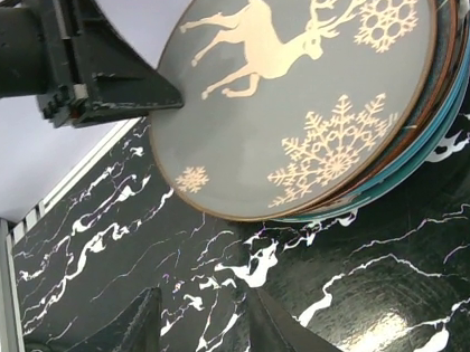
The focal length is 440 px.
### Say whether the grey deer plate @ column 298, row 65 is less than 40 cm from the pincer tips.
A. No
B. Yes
B

